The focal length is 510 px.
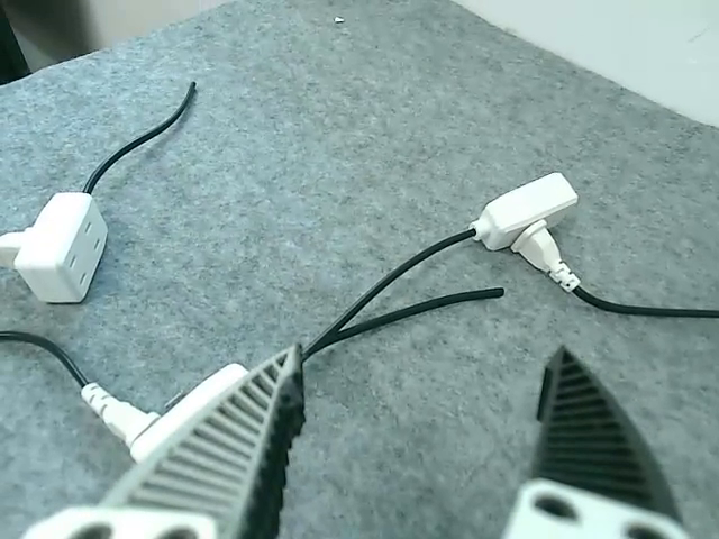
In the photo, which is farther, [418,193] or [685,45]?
[685,45]

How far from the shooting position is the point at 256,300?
24.7cm

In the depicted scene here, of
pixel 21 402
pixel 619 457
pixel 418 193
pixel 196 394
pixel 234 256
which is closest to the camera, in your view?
pixel 619 457

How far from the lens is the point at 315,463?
0.666ft

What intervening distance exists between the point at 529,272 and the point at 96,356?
21.5 centimetres

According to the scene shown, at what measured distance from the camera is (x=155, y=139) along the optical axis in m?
0.309

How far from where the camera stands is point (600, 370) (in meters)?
0.238

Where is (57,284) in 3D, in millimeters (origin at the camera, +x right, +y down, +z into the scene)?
(-132, 7, 225)

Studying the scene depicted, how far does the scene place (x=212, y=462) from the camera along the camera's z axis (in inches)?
3.42

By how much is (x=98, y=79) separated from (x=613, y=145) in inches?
13.65

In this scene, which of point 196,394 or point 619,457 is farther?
point 196,394

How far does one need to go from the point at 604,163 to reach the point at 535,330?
0.478ft

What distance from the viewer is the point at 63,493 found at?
0.189 m

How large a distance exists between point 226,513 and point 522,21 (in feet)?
1.457

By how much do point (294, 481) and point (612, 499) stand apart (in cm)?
14.5

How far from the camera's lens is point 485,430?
0.216 m

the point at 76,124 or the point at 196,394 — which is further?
the point at 76,124

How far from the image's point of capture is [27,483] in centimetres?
19.0

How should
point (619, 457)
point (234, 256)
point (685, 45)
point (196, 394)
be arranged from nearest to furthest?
point (619, 457), point (196, 394), point (234, 256), point (685, 45)

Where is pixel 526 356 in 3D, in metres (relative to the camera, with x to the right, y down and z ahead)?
(0.080, 0.041, 0.239)

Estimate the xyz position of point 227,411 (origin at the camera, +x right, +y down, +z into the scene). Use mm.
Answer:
(-25, 28, 99)

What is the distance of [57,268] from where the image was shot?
0.219 metres

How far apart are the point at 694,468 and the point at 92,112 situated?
1.226 ft
